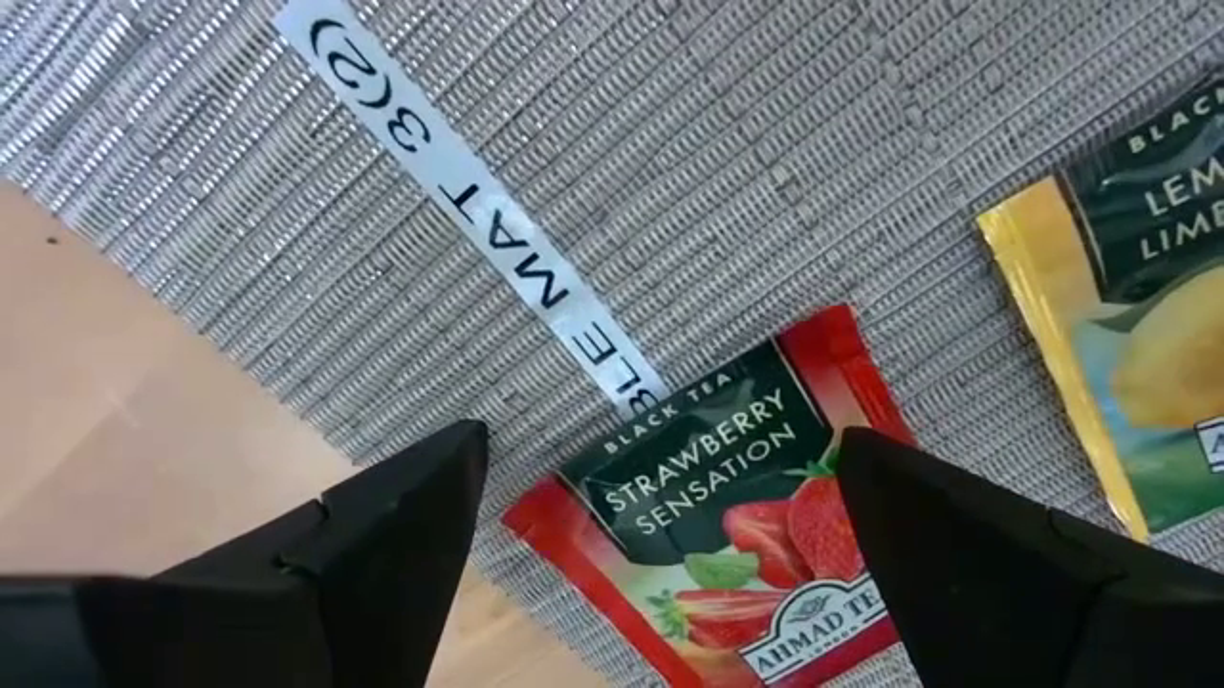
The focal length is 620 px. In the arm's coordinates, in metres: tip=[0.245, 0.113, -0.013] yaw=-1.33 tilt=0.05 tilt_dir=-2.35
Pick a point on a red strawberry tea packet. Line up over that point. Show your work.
Red strawberry tea packet: at (737, 526)
Spot straight below the gripper: (673, 457)
Error right in the image ≈ 0.010 m
Error up in the image ≈ -0.007 m
Image right, in the arm's axes = (cos(yaw), sin(yaw)) = (cos(-1.33), sin(-1.33)) = (0.238, -0.971)
Image up, in the arm's axes = (-sin(yaw), cos(yaw)) = (0.971, 0.238)
Move = error right × image right + error up × image up = 0.010 × (0.238, -0.971) + (-0.007) × (0.971, 0.238) = (-0.004, -0.011) m
New position = tip + move = (0.245, 0.113) + (-0.004, -0.011) = (0.241, 0.102) m
Length of the move = √((-0.004)² + (-0.011)²) = 0.012 m
Lined up before moving (within 0.02 m)? 0.012 < 0.02, so yes
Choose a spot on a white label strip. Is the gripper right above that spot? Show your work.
White label strip: at (479, 228)
Spot straight below the gripper: (673, 457)
Error right in the image ≈ -0.027 m
Error up in the image ≈ 0.044 m
Image right, in the arm's axes = (cos(yaw), sin(yaw)) = (cos(-1.33), sin(-1.33)) = (0.238, -0.971)
Image up, in the arm's axes = (-sin(yaw), cos(yaw)) = (0.971, 0.238)
Move = error right × image right + error up × image up = -0.027 × (0.238, -0.971) + 0.044 × (0.971, 0.238) = (0.036, 0.037) m
New position = tip + move = (0.245, 0.113) + (0.036, 0.037) = (0.281, 0.150) m
Length of the move = √(0.036² + 0.037²) = 0.052 m
Lined up (within 0.02 m)? 0.052 ≥ 0.02, so no
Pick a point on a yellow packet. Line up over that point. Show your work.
Yellow packet: at (1148, 364)
Spot straight below the gripper: (673, 457)
Error right in the image ≈ 0.068 m
Error up in the image ≈ 0.024 m
Image right, in the arm's axes = (cos(yaw), sin(yaw)) = (cos(-1.33), sin(-1.33)) = (0.238, -0.971)
Image up, in the arm's axes = (-sin(yaw), cos(yaw)) = (0.971, 0.238)
Move = error right × image right + error up × image up = 0.068 × (0.238, -0.971) + 0.024 × (0.971, 0.238) = (0.039, -0.060) m
New position = tip + move = (0.245, 0.113) + (0.039, -0.060) = (0.284, 0.053) m
Length of the move = √(0.039² + (-0.060)²) = 0.072 m
Lined up before moving (within 0.02 m)? 0.072 ≥ 0.02, so no
